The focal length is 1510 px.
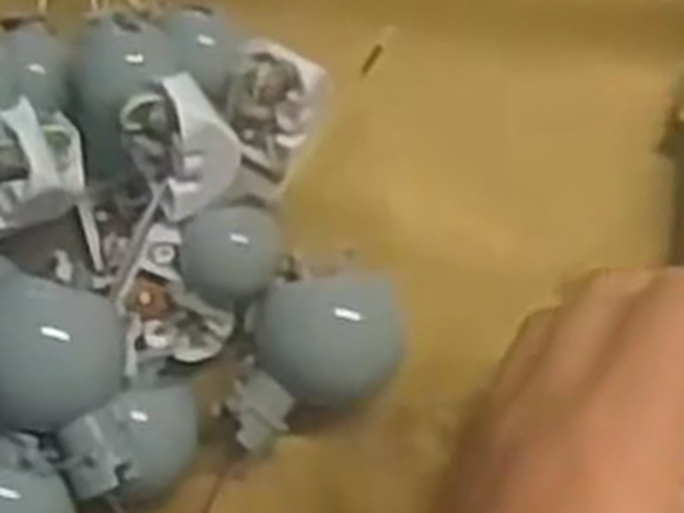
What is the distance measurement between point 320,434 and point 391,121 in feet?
0.267

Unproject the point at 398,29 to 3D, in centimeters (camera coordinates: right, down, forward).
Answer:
(1.4, -5.7, 38.9)

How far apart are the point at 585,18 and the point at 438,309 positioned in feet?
0.272

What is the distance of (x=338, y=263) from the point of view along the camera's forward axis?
0.364 metres

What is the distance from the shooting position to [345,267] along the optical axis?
363mm

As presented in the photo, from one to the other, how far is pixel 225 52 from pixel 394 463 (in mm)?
111

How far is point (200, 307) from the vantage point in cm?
36.7

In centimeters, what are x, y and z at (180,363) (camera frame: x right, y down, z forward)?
(-4.0, 2.7, 37.7)

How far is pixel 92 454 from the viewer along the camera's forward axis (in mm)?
337

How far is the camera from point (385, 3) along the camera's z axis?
0.392 m

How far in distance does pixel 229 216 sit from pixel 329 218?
0.103 feet

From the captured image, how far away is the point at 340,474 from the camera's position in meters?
0.380

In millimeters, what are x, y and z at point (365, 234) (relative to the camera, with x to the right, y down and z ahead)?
(6, -5, 383)

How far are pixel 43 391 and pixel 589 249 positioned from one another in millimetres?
142

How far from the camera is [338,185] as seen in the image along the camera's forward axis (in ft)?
1.260

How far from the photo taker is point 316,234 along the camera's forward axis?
0.382 m

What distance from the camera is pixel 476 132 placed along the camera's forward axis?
38.8cm

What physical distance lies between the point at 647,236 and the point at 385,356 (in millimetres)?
76
